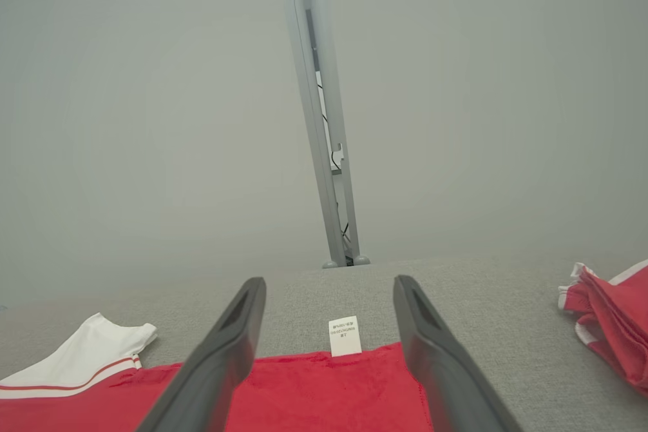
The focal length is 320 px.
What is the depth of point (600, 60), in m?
0.546
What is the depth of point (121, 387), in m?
0.280
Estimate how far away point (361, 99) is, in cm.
63.7
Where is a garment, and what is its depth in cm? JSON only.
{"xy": [329, 410], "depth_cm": 22.7}
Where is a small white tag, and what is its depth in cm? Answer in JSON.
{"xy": [343, 329], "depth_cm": 27.5}
